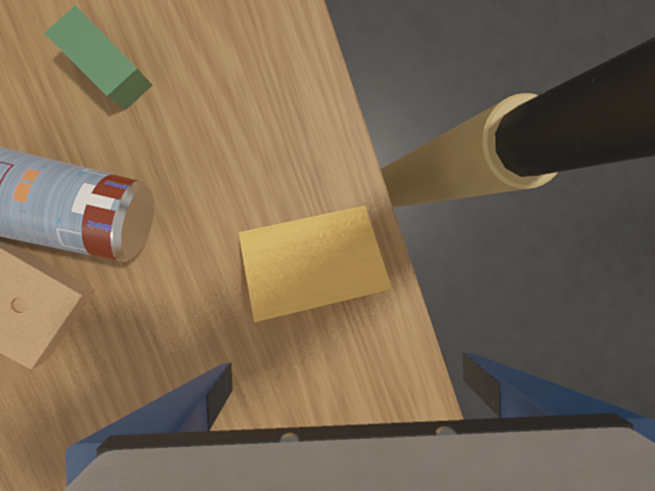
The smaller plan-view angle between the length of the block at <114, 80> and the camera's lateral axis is 46°.
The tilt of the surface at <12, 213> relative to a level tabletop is 18°.
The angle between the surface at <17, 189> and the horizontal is 12°.
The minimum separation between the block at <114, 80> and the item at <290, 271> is 14 cm.
